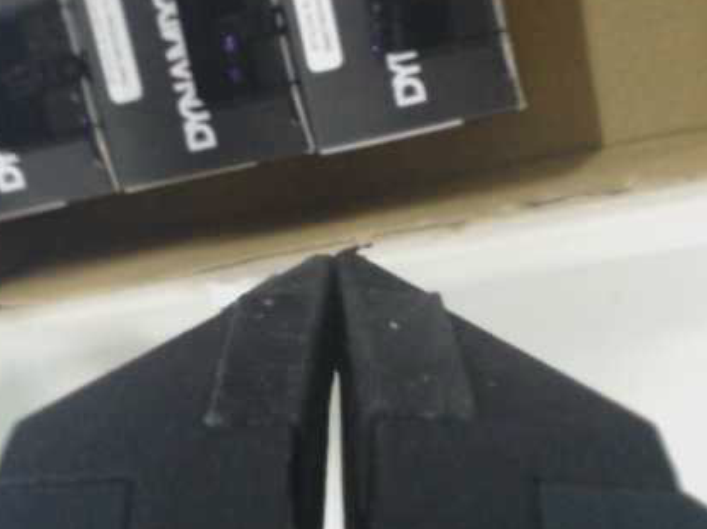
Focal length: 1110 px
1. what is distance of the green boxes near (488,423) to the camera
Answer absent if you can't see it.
absent
